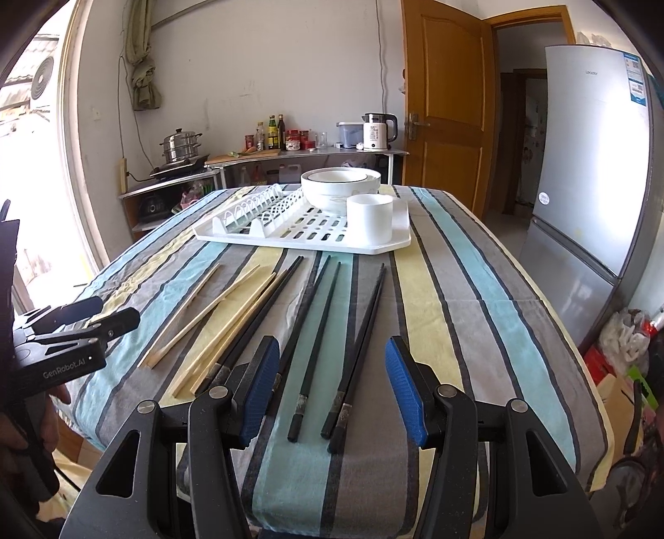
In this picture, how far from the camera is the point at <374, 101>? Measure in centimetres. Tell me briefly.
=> In camera coordinates, the point at <374, 101> has a depth of 154 centimetres.
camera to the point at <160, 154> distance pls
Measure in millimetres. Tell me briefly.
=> The point at <160, 154> is at a depth of 1474 millimetres.
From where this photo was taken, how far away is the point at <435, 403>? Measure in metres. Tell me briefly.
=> From the lens, the point at <435, 403> is about 0.07 metres away.
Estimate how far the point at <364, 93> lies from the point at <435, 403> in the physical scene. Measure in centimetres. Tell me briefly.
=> The distance from the point at <435, 403> to the point at <364, 93> is 201 centimetres.
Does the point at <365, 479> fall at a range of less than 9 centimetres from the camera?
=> No
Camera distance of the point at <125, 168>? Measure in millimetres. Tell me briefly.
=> The range from the camera to the point at <125, 168> is 1113 millimetres.
